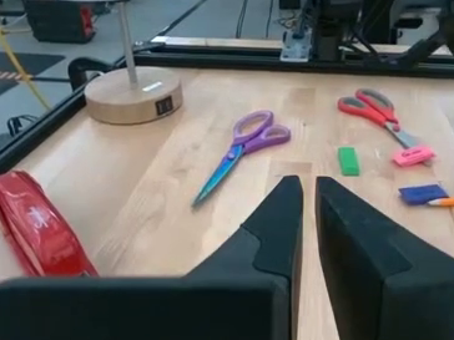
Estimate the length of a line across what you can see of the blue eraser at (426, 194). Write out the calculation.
True size ≈ 4.9 cm
Opposite edges: (401, 197), (446, 192)
Size in pixels = sqrt((446 - 401)^2 + (197 - 192)^2) = 45 px
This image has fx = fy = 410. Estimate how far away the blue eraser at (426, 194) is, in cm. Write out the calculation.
Depth = focal length * true size / size in pixels = 410 * 4.9 / 45 = 44.6 cm
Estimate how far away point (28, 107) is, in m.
2.482
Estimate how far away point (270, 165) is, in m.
0.473
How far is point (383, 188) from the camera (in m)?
0.433
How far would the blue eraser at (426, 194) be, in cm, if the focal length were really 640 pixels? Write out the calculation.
Depth = focal length * true size / size in pixels = 640 * 4.9 / 45 = 69.7 cm
